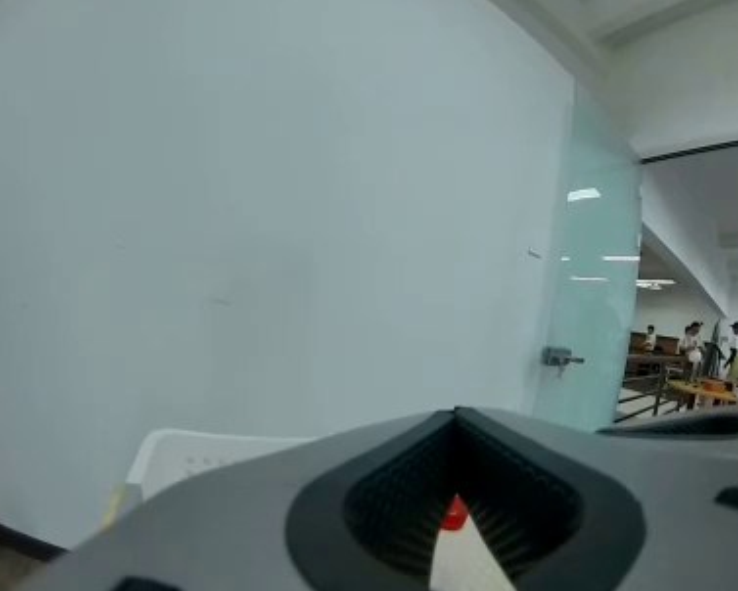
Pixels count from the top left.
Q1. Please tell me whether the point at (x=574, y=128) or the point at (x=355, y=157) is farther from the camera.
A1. Looks like the point at (x=574, y=128).

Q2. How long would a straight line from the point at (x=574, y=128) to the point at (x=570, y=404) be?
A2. Around 131.0 centimeters.

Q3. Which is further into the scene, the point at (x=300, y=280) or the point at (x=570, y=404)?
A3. The point at (x=570, y=404), it's more distant.

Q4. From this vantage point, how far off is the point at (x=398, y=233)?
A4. Approximately 86.7 centimeters.

